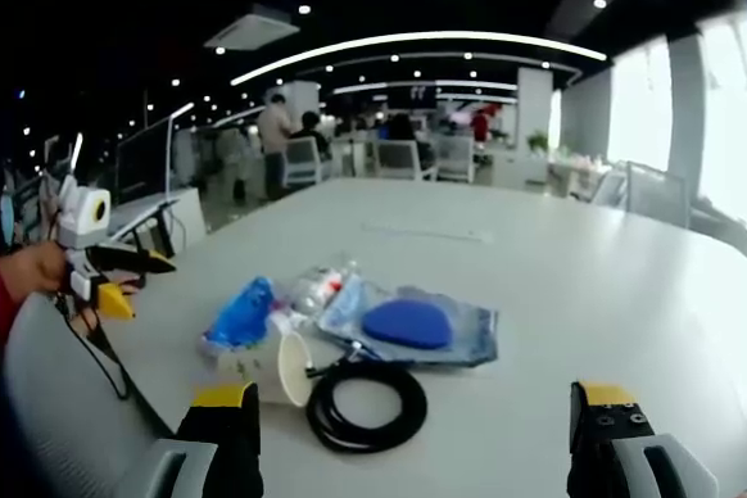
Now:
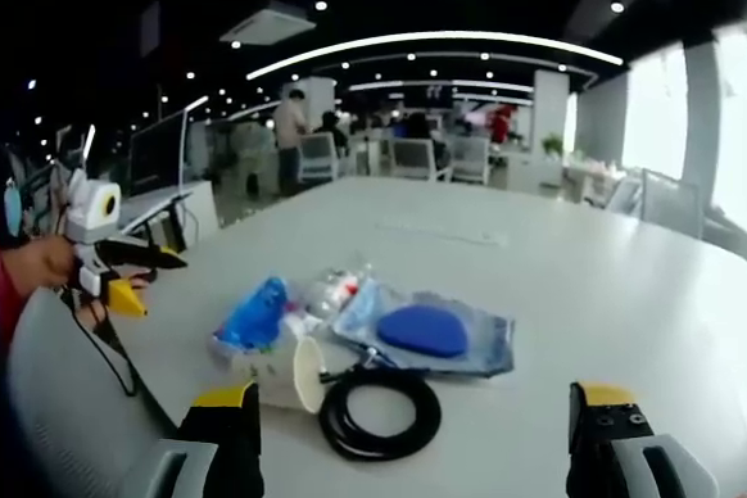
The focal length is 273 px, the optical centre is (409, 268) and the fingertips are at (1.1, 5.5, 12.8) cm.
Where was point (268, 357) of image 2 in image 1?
[254, 353]
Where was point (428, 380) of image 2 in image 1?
[412, 372]
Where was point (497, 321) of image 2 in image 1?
[481, 313]
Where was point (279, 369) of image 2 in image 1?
[264, 363]
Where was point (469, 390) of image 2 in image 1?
[454, 380]
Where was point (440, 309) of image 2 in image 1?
[425, 303]
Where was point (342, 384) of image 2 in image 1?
[327, 378]
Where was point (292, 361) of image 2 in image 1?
[277, 355]
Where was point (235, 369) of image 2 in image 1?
[222, 366]
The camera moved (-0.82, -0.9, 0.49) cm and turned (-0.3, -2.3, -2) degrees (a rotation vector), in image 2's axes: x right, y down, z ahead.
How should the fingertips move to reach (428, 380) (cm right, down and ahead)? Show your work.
Same point in image 1: (412, 372)
Lens distortion: small
Without the rotation = (412, 372) rotated by (0.3, 2.3, 2) degrees = (419, 371)
Disparity in x = 419 − 428 = -9 px, too small to triangulate
Depth ≈ 26.8 cm
Right of the camera ≈ 1.9 cm
Down from the camera ≈ 11.8 cm
Offset = (right, down, depth) − fingertips = (1.9, 11.8, 26.8) − (1.1, 5.5, 12.8) = (0.8, 6.3, 14.0) cm
Between the fingers? no
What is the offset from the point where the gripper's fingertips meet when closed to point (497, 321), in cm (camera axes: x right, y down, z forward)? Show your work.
Same point in image 1: (481, 313)
Lens distortion: small
Without the rotation = (481, 313) rotated by (0.3, 2.3, 2) degrees = (491, 315)
Disparity in x = 491 − 497 = -6 px, too small to triangulate
Depth ≈ 33.0 cm
Right of the camera ≈ 11.1 cm
Down from the camera ≈ 6.8 cm
Offset = (right, down, depth) − fingertips = (11.1, 6.8, 33.0) − (1.1, 5.5, 12.8) = (10.0, 1.3, 20.2) cm
Between the fingers? no
